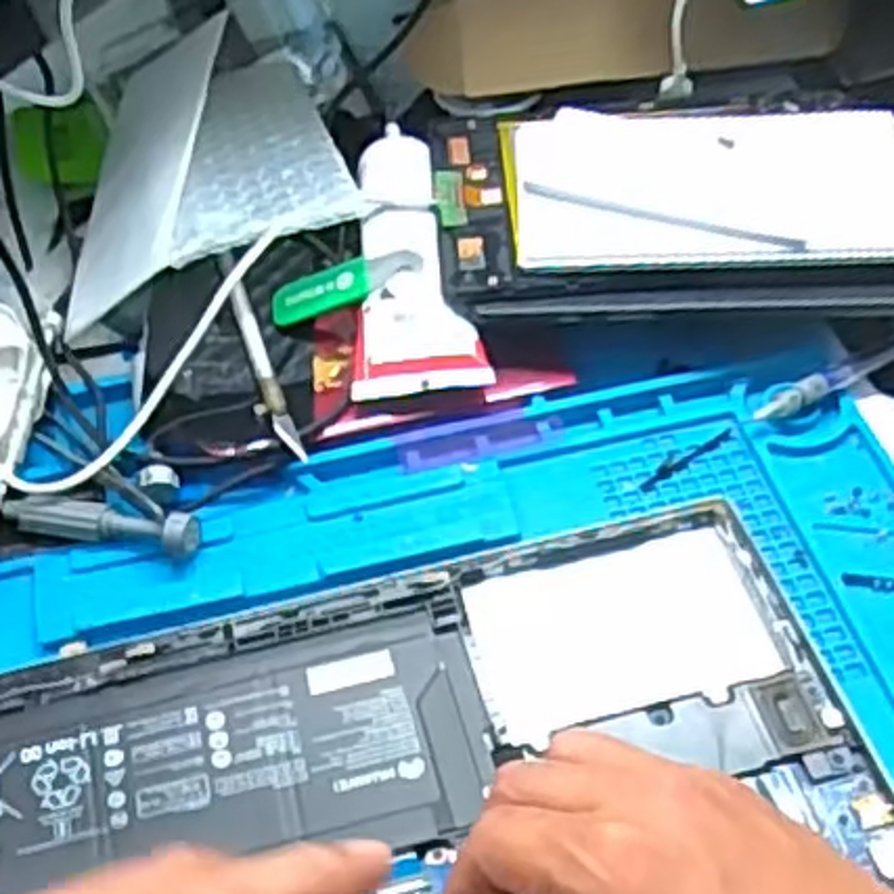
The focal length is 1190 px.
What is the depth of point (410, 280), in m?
0.516
